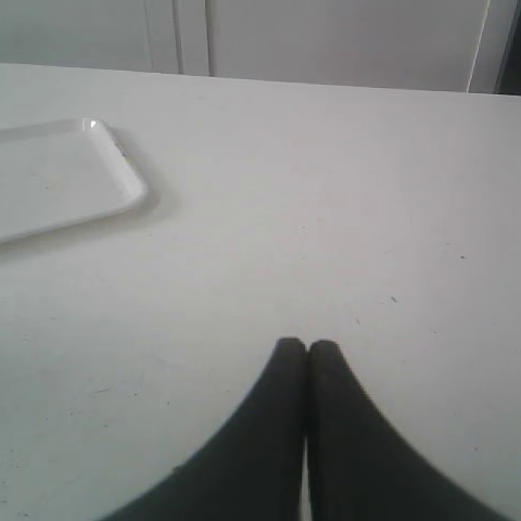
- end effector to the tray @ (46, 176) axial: 36.7 cm.
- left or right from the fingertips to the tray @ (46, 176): Left.
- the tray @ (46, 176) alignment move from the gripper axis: 22.5 cm left, 4.4 cm down.
